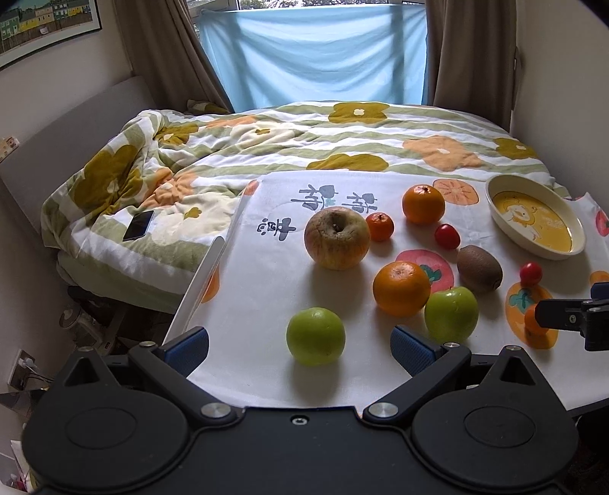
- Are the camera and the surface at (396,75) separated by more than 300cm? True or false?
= false
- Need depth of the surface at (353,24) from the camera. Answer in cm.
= 113.3
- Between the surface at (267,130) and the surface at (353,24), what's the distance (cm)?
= 88.3
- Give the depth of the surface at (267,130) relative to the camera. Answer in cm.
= 108.7
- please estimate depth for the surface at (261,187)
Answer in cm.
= 47.3
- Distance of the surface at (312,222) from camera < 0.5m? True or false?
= true
